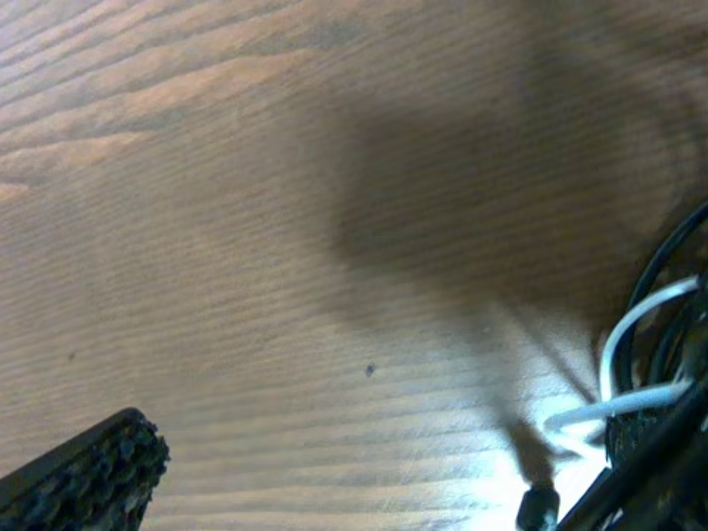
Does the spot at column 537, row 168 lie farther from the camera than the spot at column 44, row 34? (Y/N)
N

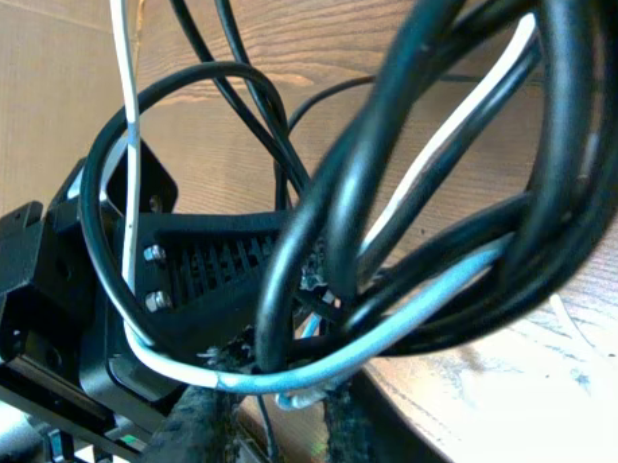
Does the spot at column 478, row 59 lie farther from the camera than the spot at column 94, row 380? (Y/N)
Y

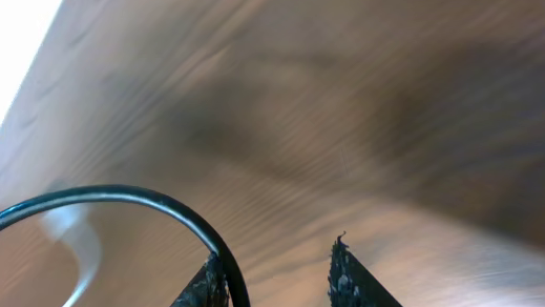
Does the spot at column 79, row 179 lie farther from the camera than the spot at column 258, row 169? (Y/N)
Y

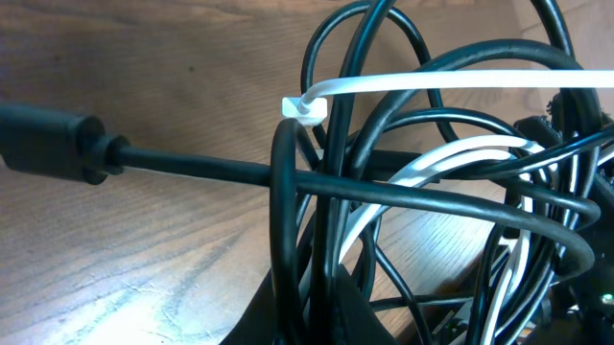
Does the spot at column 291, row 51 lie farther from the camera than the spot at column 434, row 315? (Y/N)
N

